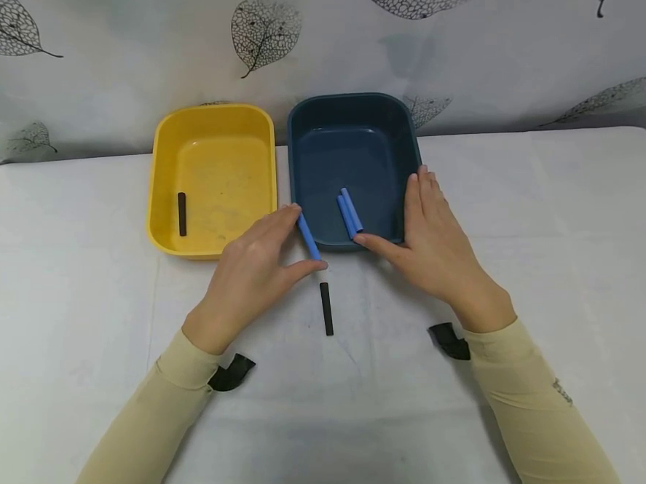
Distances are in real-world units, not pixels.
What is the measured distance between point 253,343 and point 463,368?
25.1cm

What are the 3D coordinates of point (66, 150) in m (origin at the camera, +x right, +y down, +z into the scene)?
(-0.444, -0.178, 0.546)

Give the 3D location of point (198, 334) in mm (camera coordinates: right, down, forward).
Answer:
(-117, 97, 309)

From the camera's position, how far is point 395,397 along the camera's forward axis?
41.7 cm

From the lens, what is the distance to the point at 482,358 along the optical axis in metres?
0.360

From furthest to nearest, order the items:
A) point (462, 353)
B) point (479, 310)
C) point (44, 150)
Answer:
1. point (44, 150)
2. point (462, 353)
3. point (479, 310)

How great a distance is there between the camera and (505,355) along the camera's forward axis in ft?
1.141

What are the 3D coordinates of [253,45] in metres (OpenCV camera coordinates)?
(-0.079, -0.247, 0.388)

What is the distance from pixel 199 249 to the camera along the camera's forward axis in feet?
1.494

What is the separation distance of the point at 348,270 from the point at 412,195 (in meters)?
0.131

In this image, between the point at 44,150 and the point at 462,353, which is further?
the point at 44,150

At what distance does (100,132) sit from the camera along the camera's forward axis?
20.09 inches

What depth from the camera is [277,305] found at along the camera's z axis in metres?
0.442

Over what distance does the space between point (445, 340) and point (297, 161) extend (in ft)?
1.053

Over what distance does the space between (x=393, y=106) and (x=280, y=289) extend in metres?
0.343

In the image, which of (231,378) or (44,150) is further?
(44,150)

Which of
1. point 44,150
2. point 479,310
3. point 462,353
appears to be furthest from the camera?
point 44,150

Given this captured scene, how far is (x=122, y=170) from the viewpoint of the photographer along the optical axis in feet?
1.787

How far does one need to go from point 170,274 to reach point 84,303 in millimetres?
117

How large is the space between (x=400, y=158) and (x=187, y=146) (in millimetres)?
312

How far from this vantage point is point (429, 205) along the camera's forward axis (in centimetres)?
41.4

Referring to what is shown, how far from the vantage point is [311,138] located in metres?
0.503

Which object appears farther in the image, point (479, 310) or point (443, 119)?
point (443, 119)
